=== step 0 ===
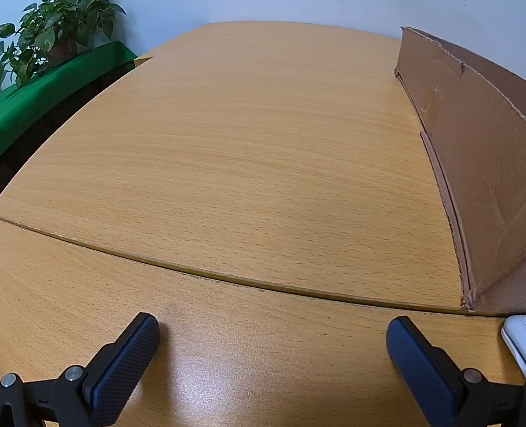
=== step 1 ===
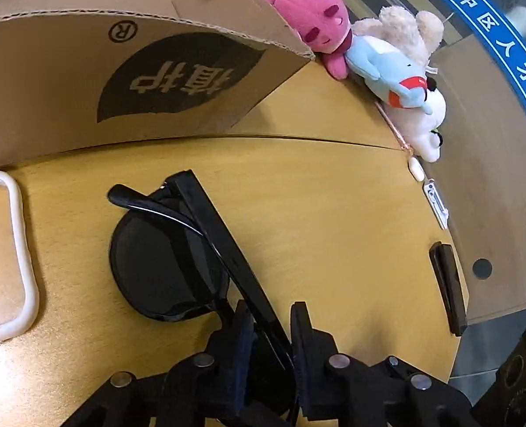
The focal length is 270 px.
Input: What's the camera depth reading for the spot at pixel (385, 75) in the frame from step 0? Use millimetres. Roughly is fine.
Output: 310
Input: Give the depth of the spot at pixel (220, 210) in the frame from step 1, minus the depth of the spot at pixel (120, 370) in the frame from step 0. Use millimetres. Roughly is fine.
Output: 104
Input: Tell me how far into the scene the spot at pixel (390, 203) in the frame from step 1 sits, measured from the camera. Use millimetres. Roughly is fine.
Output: 342
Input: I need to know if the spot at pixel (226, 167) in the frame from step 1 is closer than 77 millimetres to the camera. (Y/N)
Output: N
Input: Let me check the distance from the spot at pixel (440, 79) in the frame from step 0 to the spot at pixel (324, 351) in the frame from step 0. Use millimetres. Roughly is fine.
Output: 219
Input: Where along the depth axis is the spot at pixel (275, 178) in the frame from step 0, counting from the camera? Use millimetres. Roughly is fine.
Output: 163
